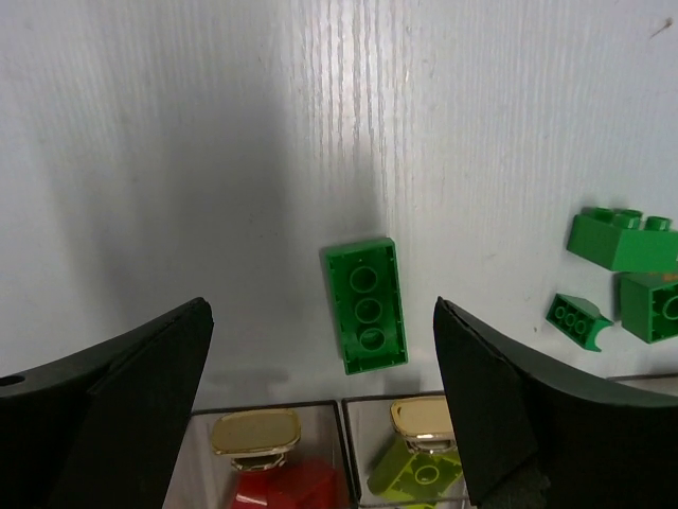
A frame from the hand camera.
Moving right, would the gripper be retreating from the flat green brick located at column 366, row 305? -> no
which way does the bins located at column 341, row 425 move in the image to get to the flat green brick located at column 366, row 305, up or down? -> up
